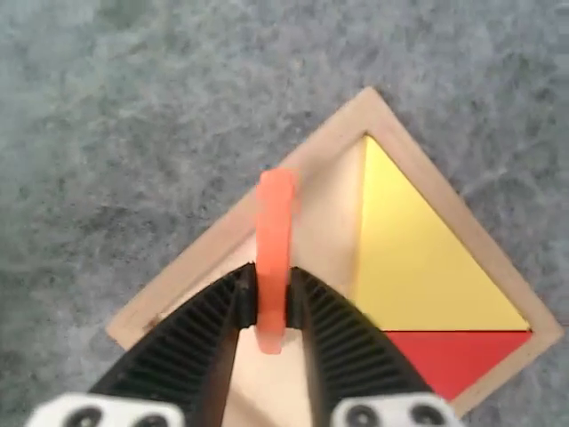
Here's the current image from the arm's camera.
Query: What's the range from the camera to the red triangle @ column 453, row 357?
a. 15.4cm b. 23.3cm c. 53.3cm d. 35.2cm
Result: a. 15.4cm
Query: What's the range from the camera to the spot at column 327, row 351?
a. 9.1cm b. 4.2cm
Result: a. 9.1cm
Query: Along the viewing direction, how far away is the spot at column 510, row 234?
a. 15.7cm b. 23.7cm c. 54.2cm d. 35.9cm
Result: a. 15.7cm
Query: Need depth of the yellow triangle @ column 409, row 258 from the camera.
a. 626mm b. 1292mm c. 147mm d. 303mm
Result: c. 147mm
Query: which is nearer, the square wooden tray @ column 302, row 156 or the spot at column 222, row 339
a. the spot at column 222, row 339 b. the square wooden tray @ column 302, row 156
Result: a. the spot at column 222, row 339
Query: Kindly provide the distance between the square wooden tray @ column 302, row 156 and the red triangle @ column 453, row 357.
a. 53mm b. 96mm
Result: b. 96mm
